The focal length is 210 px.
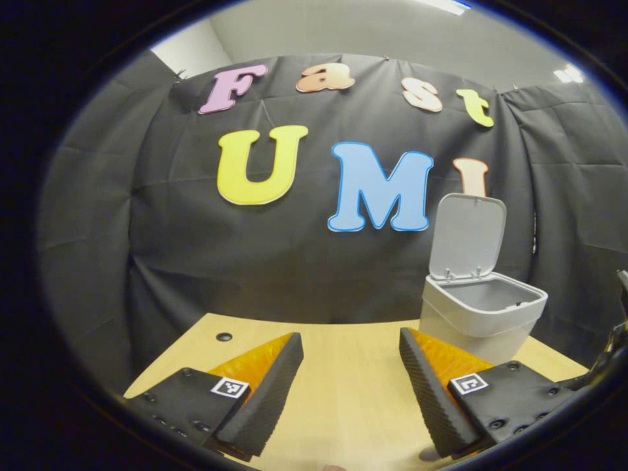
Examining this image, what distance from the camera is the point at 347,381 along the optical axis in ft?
1.390

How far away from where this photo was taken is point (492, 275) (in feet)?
1.162

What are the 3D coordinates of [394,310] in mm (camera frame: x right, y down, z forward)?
(297, 326, 705)

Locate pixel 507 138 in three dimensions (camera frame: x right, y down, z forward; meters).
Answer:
(0.857, -0.536, 0.538)

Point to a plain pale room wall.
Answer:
[348,33]

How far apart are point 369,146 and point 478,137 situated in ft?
1.649

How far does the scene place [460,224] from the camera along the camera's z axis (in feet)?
1.165

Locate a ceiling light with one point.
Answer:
(445, 4)

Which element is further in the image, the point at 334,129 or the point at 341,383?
the point at 334,129

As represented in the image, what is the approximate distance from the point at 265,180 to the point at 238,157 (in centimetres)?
14.5

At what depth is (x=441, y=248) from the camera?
1.206 ft

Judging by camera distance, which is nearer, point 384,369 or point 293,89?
point 384,369

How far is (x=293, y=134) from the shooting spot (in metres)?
0.624

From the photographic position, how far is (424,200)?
63.1 cm

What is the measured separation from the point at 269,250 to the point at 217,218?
0.751 ft

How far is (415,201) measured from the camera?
0.634 m

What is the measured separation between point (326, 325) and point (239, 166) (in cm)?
71.9

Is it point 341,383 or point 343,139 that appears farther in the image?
point 343,139

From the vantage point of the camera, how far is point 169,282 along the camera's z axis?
729 mm
